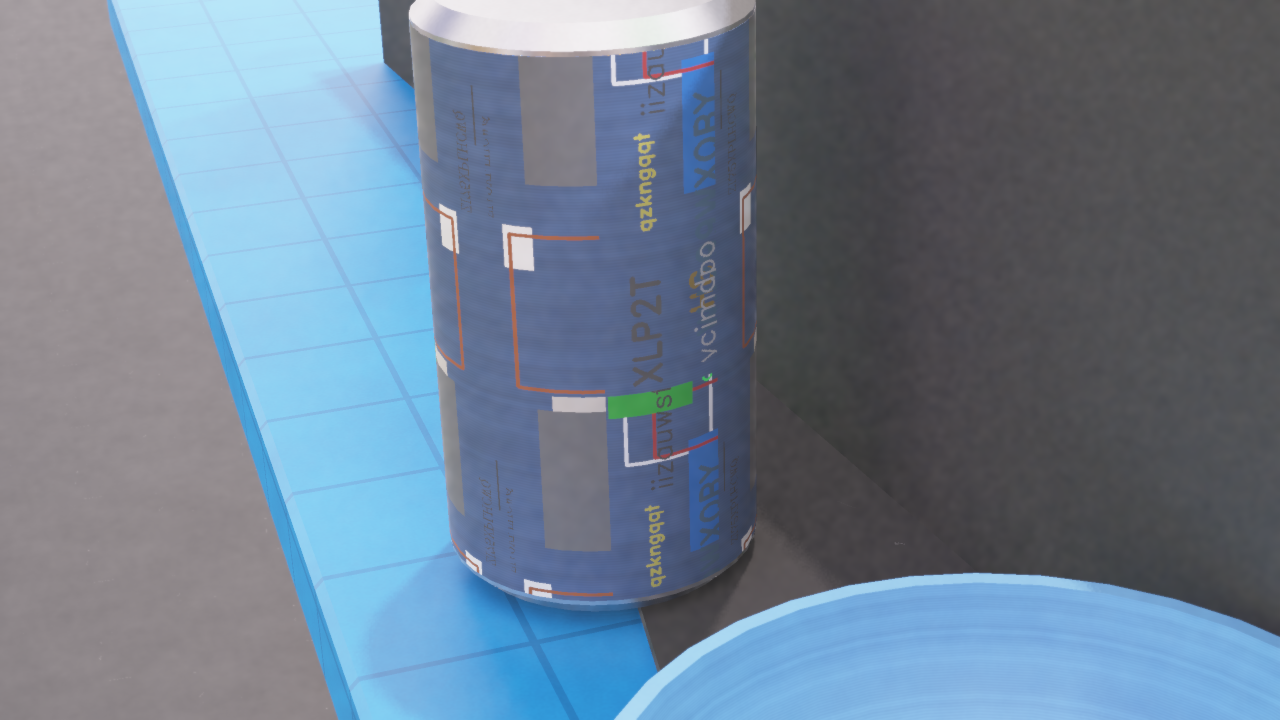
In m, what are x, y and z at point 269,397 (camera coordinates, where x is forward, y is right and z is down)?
(0.487, -0.095, 0.010)

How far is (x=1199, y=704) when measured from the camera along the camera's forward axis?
0.31 meters

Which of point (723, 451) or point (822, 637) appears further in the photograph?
point (723, 451)

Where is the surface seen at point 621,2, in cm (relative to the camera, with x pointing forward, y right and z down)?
(34.7, -0.3, -6.5)

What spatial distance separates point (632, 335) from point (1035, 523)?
0.09 meters

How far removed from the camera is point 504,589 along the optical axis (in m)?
0.39

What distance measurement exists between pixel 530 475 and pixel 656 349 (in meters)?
0.04

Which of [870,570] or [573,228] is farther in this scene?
[870,570]

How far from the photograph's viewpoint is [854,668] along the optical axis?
318 mm

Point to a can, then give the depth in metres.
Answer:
(592,289), 0.352 metres

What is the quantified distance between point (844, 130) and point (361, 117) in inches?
12.77

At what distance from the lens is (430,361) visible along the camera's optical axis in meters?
0.51

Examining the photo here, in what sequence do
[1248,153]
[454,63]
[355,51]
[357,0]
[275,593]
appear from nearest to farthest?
[1248,153]
[454,63]
[355,51]
[357,0]
[275,593]

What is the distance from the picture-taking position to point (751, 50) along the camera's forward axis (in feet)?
1.17

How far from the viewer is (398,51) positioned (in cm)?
74.1

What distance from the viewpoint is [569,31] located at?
334 millimetres

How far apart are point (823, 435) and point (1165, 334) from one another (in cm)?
14.1

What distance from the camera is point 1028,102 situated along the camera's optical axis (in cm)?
34.6
